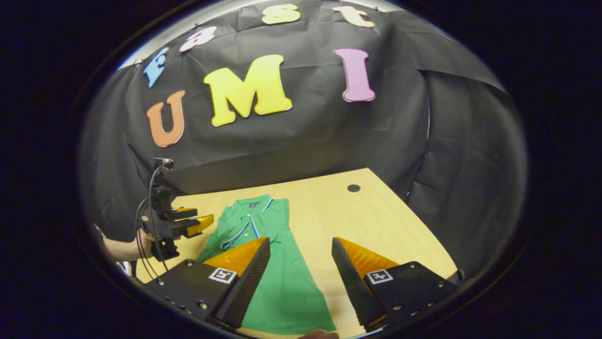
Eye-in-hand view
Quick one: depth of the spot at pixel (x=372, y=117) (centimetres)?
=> ~55.6 cm
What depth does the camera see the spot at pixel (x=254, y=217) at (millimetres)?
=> ~494 mm
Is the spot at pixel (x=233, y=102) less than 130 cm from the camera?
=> Yes
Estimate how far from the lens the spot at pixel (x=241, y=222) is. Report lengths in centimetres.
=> ~46.8 cm
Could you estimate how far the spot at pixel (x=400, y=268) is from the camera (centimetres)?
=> ~6.3 cm
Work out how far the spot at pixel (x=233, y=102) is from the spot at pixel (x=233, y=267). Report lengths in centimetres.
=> ~63.2 cm
